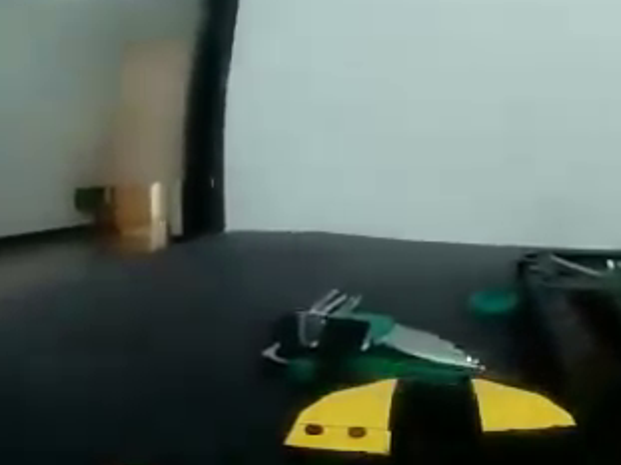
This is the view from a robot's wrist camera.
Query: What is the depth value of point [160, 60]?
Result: 61.6 cm, roughly.
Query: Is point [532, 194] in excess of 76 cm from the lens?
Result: no
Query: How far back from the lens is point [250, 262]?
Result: It's roughly 48.0 cm from the lens.
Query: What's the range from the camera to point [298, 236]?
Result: Around 66.1 cm.
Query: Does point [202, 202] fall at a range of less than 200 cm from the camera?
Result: yes
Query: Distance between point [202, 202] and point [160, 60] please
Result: It comes to 24.9 cm.
